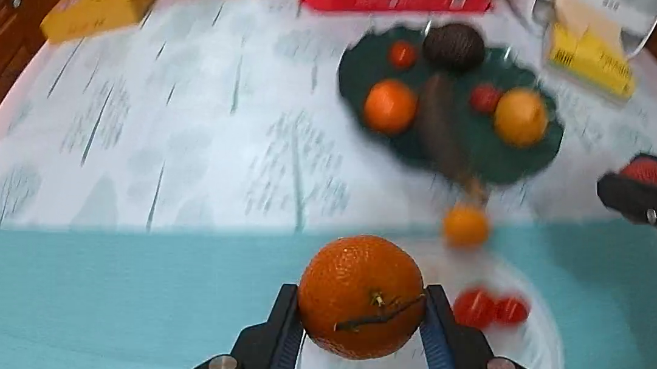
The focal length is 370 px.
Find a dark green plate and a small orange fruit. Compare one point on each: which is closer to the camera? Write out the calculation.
Dark green plate: at (501, 164), depth: about 32.3 cm
Small orange fruit: at (359, 293), depth: about 10.1 cm
Comparison: 10.1 < 32.3
Closer to the camera: small orange fruit
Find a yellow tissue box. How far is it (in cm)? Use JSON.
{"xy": [586, 54], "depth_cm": 39.3}
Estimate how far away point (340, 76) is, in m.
0.35
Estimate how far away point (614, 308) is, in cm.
26.6
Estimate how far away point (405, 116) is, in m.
0.32
